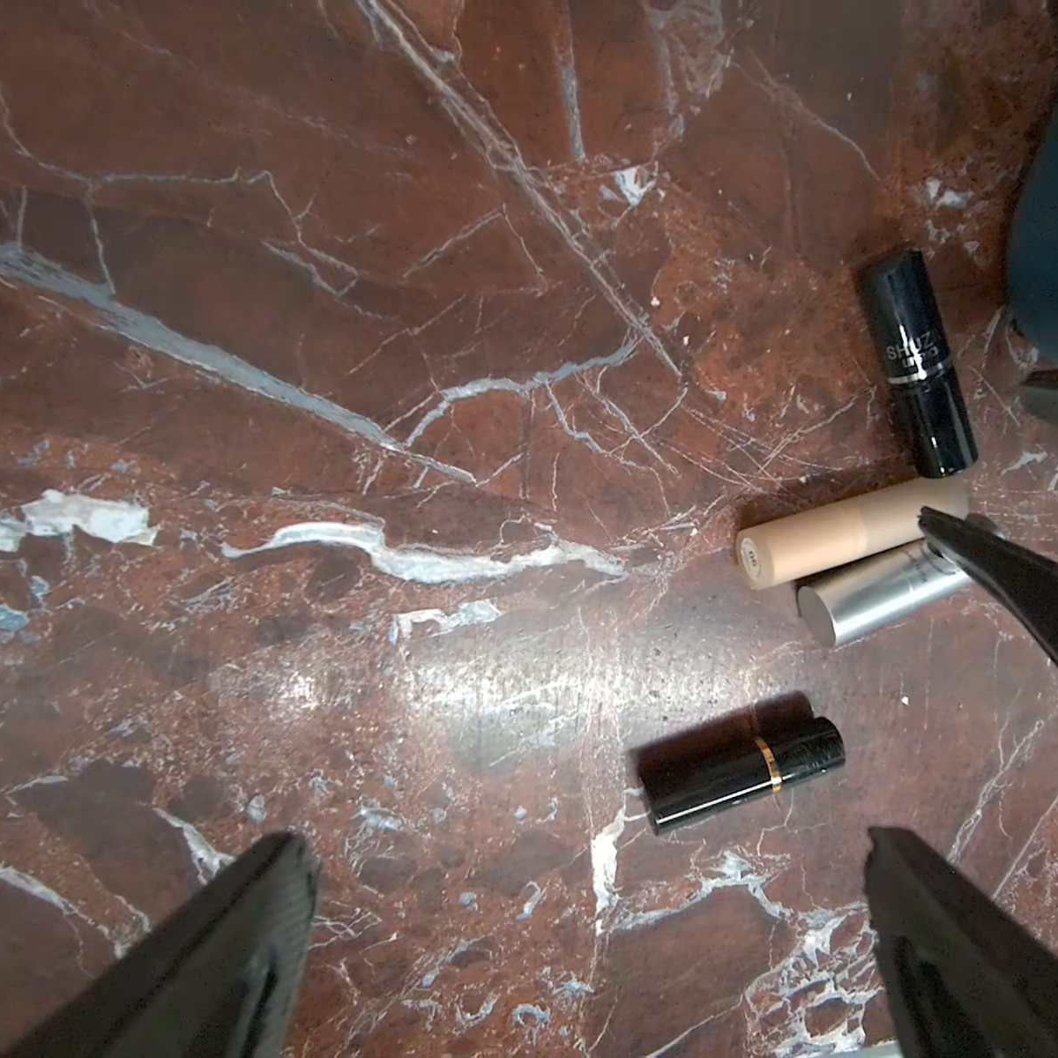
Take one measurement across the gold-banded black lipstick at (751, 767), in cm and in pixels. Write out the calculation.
Physical size ≈ 7.8 cm
Edges: (648, 804), (840, 736)
Apparent size = √((840 − 648)² + (804 − 736)²) = 204 px
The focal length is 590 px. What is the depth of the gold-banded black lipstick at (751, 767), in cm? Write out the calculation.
Depth = focal length × physical size ÷ apparent size = 590 × 7.8 ÷ 204 = 22.6 cm
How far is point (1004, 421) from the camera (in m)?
0.23
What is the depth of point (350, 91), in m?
0.16
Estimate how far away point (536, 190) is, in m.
0.18
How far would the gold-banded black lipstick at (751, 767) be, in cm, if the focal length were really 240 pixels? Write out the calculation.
Depth = focal length × physical size ÷ apparent size = 240 × 7.8 ÷ 204 = 9.2 cm
